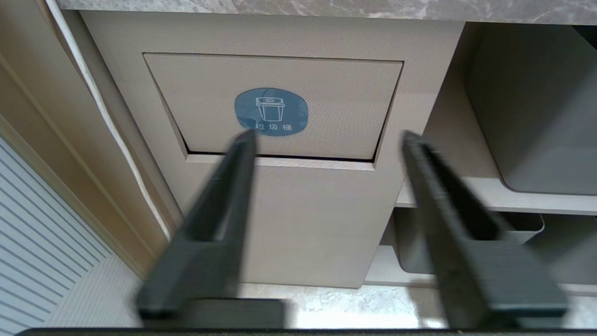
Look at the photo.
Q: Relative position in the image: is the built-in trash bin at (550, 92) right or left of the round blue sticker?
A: right
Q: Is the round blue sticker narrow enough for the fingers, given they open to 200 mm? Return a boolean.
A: true
